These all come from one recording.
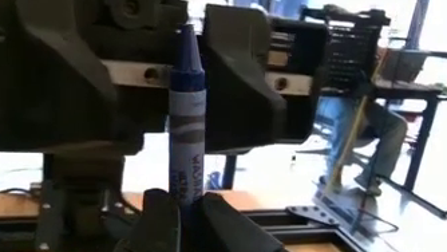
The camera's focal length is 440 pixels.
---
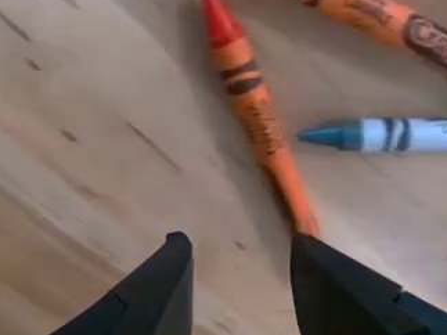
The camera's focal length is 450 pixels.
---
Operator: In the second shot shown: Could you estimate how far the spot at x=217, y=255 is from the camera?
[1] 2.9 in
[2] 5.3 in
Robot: [2]
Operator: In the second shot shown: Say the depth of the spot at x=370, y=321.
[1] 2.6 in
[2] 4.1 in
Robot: [1]
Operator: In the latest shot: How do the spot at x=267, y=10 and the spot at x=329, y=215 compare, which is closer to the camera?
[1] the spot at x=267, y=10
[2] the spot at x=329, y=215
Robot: [1]
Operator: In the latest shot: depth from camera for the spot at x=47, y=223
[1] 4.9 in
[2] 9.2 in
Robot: [1]
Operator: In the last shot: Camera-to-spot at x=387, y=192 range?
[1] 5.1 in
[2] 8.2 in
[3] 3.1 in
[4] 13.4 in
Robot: [1]
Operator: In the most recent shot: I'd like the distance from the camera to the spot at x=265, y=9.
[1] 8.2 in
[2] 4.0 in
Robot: [2]
